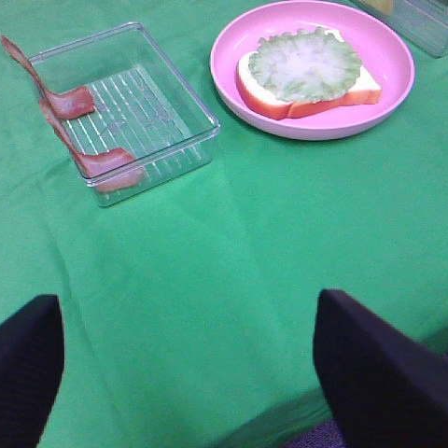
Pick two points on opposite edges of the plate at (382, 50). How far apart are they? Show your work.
Actual span: about 20.8 cm
Edges: (210, 70), (413, 70)
Span in the image = 413 - 210 = 203 px
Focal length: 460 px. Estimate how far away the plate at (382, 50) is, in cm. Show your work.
Depth = focal length * actual span / span in the image = 460 * 20.8 / 203 = 47.1 cm
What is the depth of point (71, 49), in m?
0.499
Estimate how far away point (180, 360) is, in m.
0.346
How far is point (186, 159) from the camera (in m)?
0.430
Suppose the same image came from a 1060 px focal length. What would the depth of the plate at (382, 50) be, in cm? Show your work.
Depth = focal length * actual span / span in the image = 1060 * 20.8 / 203 = 108.6 cm
